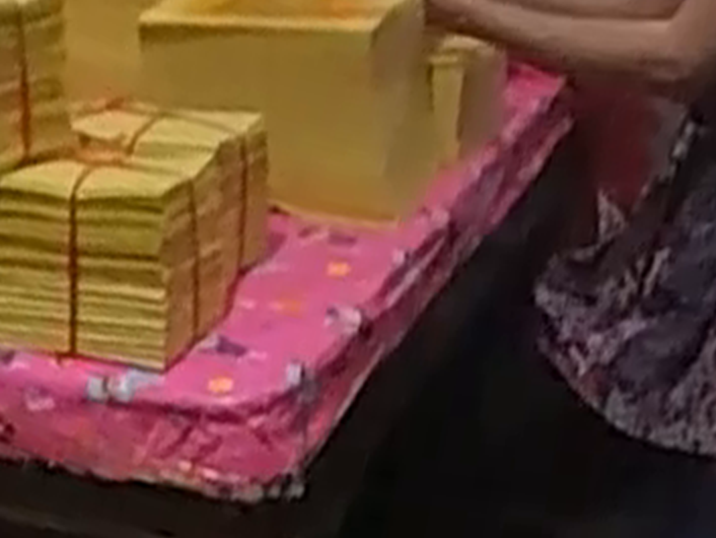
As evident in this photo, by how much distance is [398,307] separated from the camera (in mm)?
1408

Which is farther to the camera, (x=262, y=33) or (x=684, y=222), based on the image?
(x=684, y=222)

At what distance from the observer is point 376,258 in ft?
4.770

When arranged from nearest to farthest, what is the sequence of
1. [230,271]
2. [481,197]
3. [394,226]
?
[230,271]
[394,226]
[481,197]

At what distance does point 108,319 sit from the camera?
123.9 cm

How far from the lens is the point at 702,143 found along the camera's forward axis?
1.725 meters

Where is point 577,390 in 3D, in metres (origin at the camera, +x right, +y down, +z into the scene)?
(0.232, 0.130, 1.746)

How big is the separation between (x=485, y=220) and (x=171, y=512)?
2.458 feet

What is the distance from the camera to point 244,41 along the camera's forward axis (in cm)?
147.0

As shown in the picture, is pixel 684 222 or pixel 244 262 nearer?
pixel 244 262

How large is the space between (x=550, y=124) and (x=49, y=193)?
957 millimetres

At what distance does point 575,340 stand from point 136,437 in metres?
0.666

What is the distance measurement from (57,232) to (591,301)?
28.85 inches

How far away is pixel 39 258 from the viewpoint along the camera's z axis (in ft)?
4.025

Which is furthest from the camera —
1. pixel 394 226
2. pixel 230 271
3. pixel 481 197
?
pixel 481 197

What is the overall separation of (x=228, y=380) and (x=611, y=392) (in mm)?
598

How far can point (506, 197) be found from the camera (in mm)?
1935

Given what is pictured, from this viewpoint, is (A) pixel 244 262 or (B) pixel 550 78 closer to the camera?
(A) pixel 244 262

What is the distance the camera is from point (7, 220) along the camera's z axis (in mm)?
1221

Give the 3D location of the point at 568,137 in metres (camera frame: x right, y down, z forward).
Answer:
(0.256, -0.161, 1.999)

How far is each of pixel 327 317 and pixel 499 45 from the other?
1.692 feet

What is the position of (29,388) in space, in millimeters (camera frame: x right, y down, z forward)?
(-260, 95, 1259)

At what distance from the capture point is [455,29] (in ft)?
5.486
